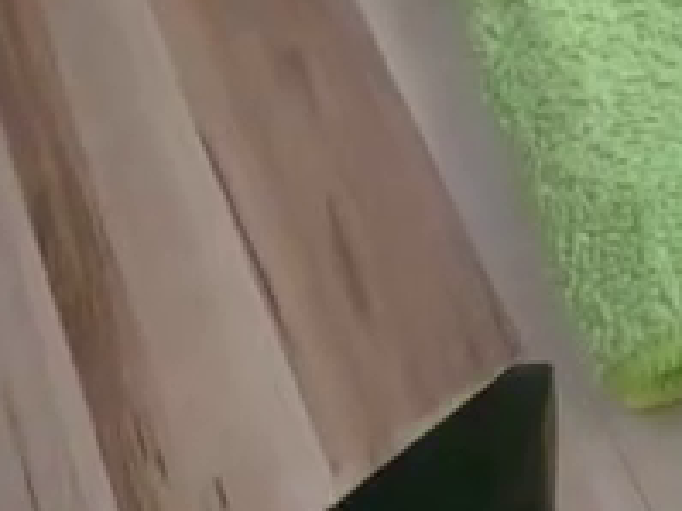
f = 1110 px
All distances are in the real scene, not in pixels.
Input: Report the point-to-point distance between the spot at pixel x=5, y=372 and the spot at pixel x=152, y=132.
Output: roughly 6.0 cm
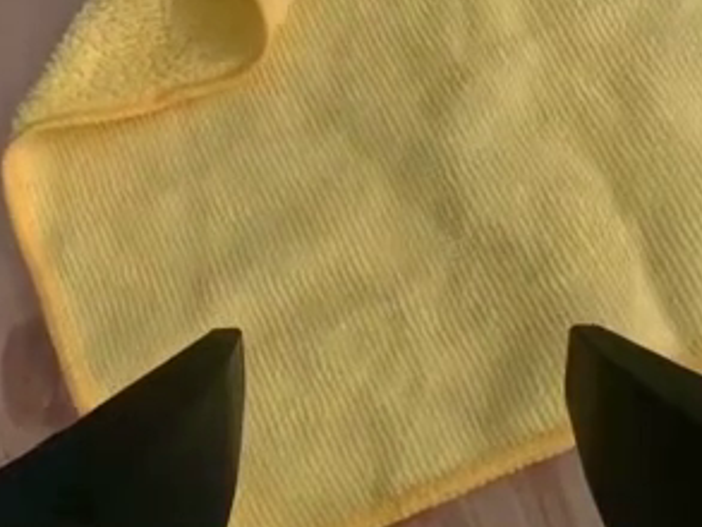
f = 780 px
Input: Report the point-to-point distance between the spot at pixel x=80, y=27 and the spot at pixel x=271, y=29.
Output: roughly 5.7 cm
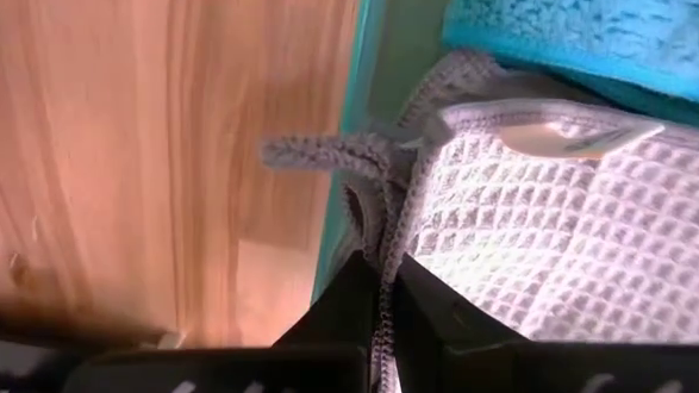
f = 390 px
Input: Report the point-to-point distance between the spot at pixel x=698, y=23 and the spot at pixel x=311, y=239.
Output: roughly 15.5 cm
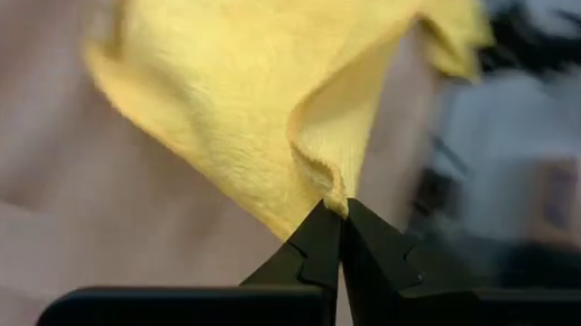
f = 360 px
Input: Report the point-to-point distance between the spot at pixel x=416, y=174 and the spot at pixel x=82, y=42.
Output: roughly 36.7 cm
